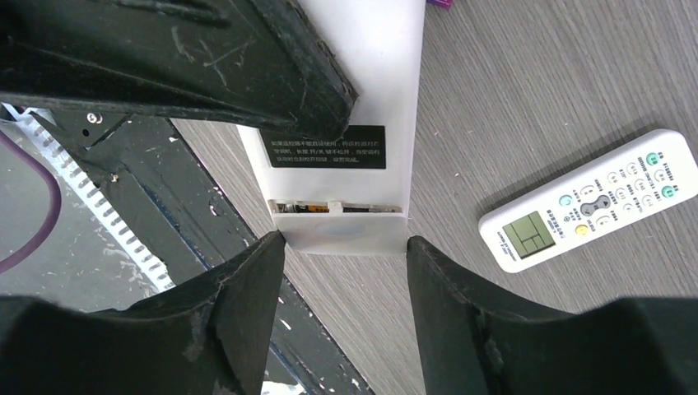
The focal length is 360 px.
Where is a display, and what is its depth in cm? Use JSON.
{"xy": [527, 232], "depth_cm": 24.9}
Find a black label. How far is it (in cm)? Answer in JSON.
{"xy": [357, 151], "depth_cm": 10.3}
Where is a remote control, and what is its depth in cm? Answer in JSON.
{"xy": [633, 181], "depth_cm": 22.4}
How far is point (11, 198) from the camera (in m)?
0.339
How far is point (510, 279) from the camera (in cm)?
28.6
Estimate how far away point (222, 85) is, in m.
0.080
